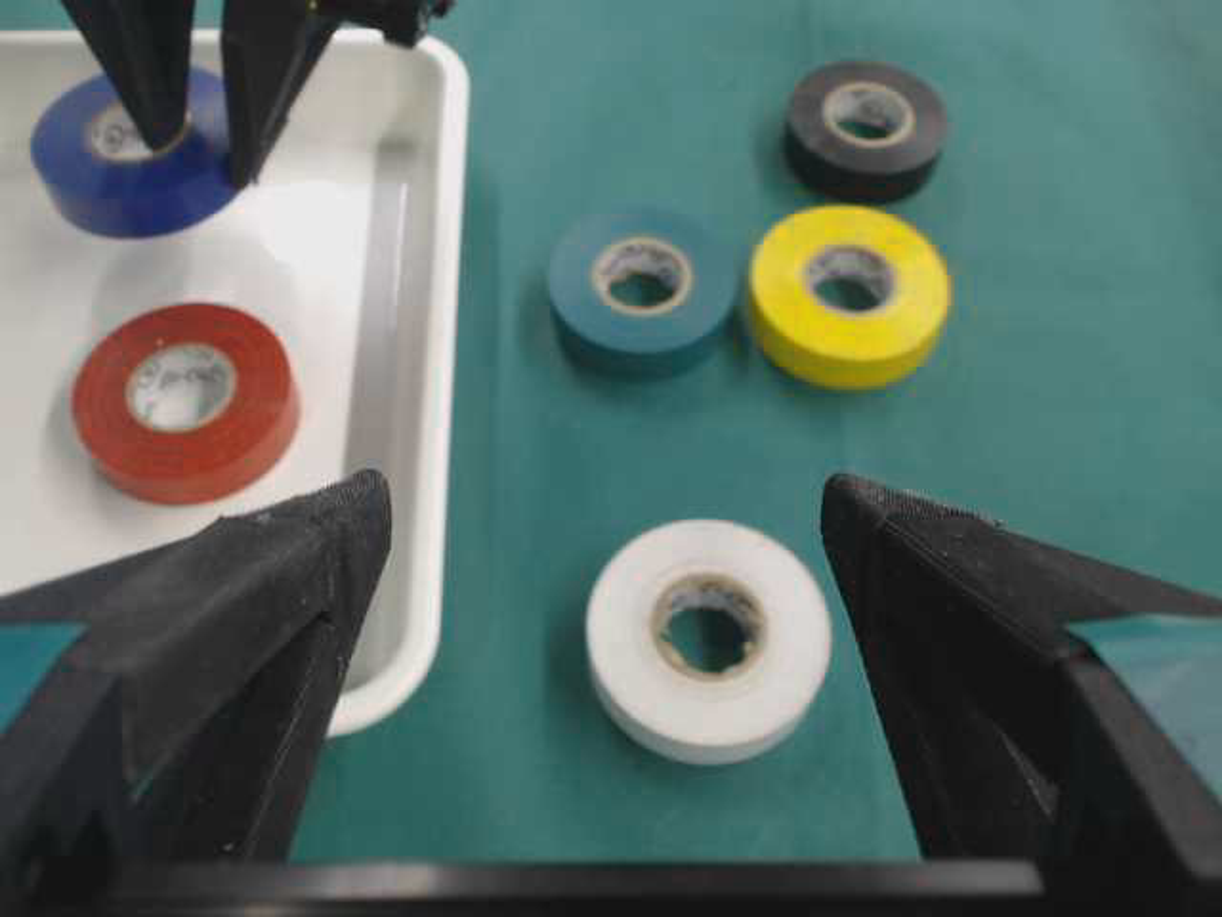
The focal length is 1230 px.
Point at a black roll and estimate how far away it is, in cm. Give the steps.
Location: (875, 161)
Edge pixels: (787, 123), (944, 141)
Span in the image = √((944 - 787)² + (141 - 123)²) = 158 px
Physical span ≈ 6.5 cm
Depth = focal length · physical span / span in the image = 1230 · 6.5 / 158 = 50.6 cm
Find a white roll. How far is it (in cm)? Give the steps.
Location: (690, 715)
Edge pixels: (708, 522), (708, 763)
Span in the image = 763 - 522 = 241 px
Physical span ≈ 7.9 cm
Depth = focal length · physical span / span in the image = 1230 · 7.9 / 241 = 40.3 cm
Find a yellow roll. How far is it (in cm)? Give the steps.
Location: (837, 348)
Edge pixels: (753, 298), (949, 298)
Span in the image = 949 - 753 = 196 px
Physical span ≈ 7.4 cm
Depth = focal length · physical span / span in the image = 1230 · 7.4 / 196 = 46.4 cm
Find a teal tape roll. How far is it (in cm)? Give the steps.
Location: (613, 333)
Edge pixels: (550, 292), (736, 292)
Span in the image = 736 - 550 = 186 px
Physical span ≈ 7.0 cm
Depth = focal length · physical span / span in the image = 1230 · 7.0 / 186 = 46.3 cm
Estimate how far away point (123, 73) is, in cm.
37.4
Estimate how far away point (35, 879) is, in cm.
8.6
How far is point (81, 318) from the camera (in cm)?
47.5
